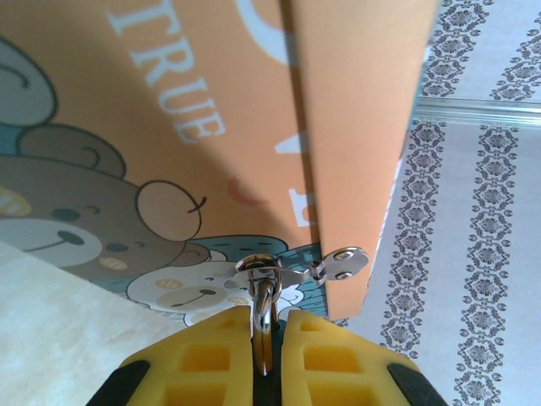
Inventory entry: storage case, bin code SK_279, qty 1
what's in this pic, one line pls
A yellow two-finger gripper at the metal latch of an orange case decorated with cartoon animals.
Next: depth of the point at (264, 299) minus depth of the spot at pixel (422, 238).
-0.59 metres
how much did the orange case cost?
Can't tell its price from a photo.
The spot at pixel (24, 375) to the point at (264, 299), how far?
0.12 metres
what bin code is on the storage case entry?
The bin code is SK_279.
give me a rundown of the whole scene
A yellow gripper is at the bottom of the frame, up against a metal clasp on an orange case with cartoon animals and white lettering. The case is on a pale surface. On the right there's a light background with dark ornate patterned stripes.
